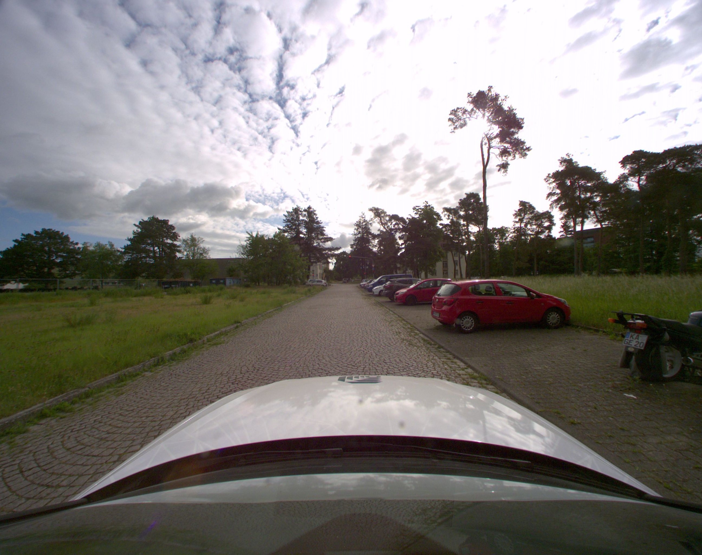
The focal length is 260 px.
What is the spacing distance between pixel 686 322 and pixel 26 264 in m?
104

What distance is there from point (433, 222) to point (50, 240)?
4004 inches

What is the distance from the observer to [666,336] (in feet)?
12.0

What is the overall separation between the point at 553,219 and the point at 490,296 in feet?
249

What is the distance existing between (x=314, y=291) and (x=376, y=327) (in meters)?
25.1

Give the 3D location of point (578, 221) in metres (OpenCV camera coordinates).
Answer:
(39.89, -9.65, 47.00)

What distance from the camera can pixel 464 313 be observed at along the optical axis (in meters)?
7.35

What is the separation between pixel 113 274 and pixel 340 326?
89.3 metres

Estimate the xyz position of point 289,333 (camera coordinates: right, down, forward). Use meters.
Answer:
(-1.90, 1.63, 7.50)

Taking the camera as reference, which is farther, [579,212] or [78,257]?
[78,257]

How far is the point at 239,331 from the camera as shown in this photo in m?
8.54

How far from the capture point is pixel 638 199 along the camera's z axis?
1555 inches

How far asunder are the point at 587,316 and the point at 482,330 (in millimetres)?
2923

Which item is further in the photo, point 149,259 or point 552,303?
point 149,259

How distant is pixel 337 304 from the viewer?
1610 centimetres

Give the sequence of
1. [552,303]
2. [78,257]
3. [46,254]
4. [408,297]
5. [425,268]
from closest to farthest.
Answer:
[552,303] → [408,297] → [425,268] → [46,254] → [78,257]

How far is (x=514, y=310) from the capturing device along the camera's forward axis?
741 centimetres

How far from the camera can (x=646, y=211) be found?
1503 inches

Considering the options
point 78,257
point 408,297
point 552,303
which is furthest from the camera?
point 78,257

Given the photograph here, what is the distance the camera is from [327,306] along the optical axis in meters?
14.8

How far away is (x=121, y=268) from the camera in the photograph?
62.9 metres

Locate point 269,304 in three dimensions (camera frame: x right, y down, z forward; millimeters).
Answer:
(-5006, 1608, 15145)

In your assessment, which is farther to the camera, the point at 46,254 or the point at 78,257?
the point at 78,257
